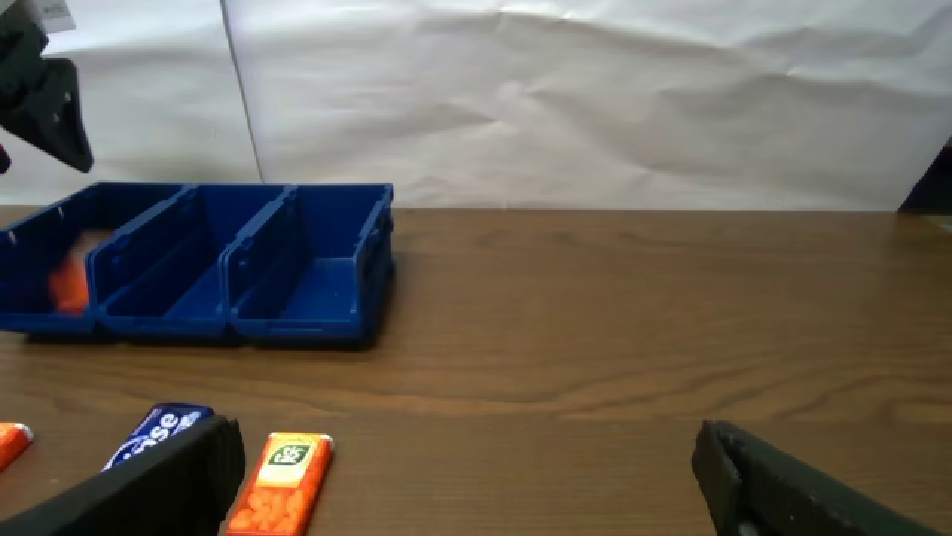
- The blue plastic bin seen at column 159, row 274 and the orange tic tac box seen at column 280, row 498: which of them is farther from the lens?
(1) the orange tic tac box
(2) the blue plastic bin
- 2
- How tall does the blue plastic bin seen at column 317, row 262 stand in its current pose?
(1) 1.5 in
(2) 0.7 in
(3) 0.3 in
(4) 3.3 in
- 4
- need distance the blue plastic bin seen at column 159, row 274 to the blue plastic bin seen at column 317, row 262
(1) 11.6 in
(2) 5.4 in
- 2
